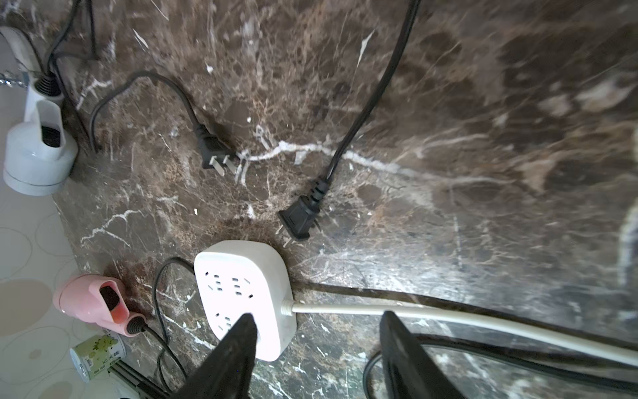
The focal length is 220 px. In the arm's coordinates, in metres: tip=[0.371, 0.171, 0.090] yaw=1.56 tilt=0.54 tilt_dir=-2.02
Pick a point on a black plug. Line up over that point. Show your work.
Black plug: at (216, 151)
Spot straight below the gripper: (369, 249)
Offset right in the picture ~ -0.126 m
Offset up in the picture ~ 0.062 m
Picture right, in the arm's axes = (cos(yaw), sin(yaw)) = (cos(1.56), sin(1.56)) = (0.011, 1.000)
Picture up, in the arm's axes = (-sin(yaw), cos(yaw)) = (-1.000, 0.011)
Move = offset right * picture right + offset up * picture up = -0.126 * (0.011, 1.000) + 0.062 * (-1.000, 0.011) = (-0.063, -0.125) m
Goal = tip + move = (0.371, 0.171) + (-0.063, -0.125) = (0.308, 0.046) m
Distance to move = sqrt((-0.063)**2 + (-0.125)**2) = 0.140 m
Lined up before moving (within 0.02 m)? 0.140 >= 0.02, so no
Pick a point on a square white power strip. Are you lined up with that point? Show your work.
Square white power strip: at (240, 269)
Spot straight below the gripper: (369, 249)
Offset right in the picture ~ -0.100 m
Offset up in the picture ~ -0.027 m
Picture right, in the arm's axes = (cos(yaw), sin(yaw)) = (cos(1.56), sin(1.56)) = (0.011, 1.000)
Picture up, in the arm's axes = (-sin(yaw), cos(yaw)) = (-1.000, 0.011)
Move = offset right * picture right + offset up * picture up = -0.100 * (0.011, 1.000) + (-0.027) * (-1.000, 0.011) = (0.026, -0.100) m
Goal = tip + move = (0.371, 0.171) + (0.026, -0.100) = (0.397, 0.071) m
Distance to move = sqrt(0.026**2 + (-0.100)**2) = 0.103 m
Lined up (within 0.02 m)? 0.103 >= 0.02, so no
